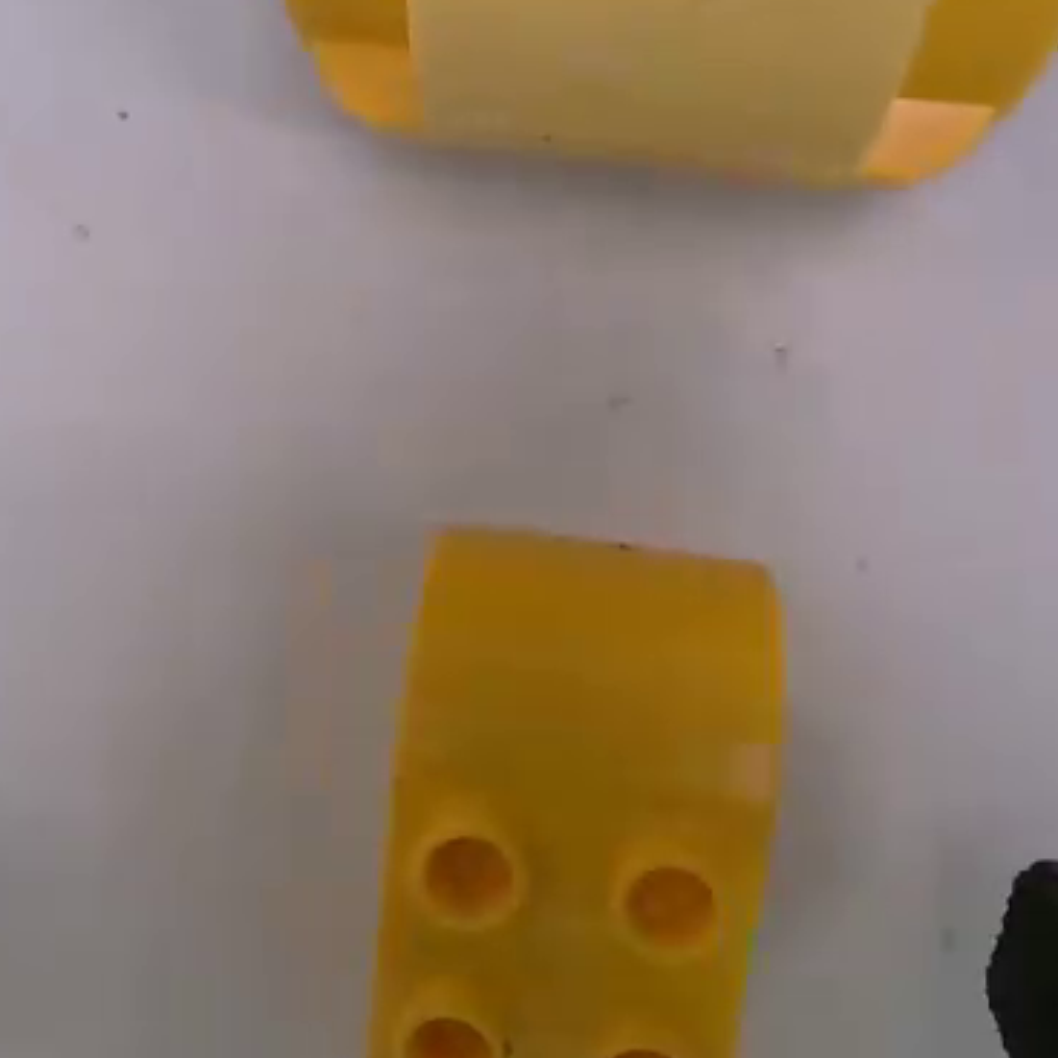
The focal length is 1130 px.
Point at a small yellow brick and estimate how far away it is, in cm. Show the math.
Location: (575, 776)
Endpoints: (387, 834), (761, 886)
Apparent span = sqrt((761 - 387)^2 + (886 - 834)^2) = 378 px
True span: about 3.0 cm
Distance from the camera = focal length * true span / apparent span = 1130 * 3.0 / 378 = 9.0 cm
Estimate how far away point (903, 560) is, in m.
0.106
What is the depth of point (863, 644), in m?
0.108
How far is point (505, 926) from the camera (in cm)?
9.2
